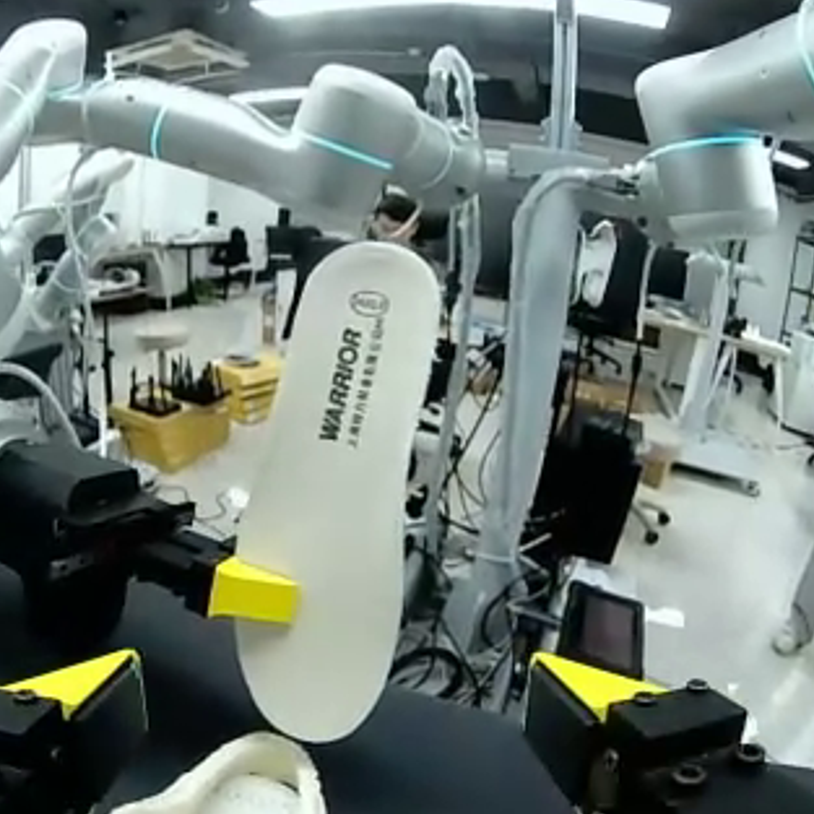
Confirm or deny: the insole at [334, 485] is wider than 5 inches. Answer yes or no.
No
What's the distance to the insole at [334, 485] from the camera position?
248 millimetres
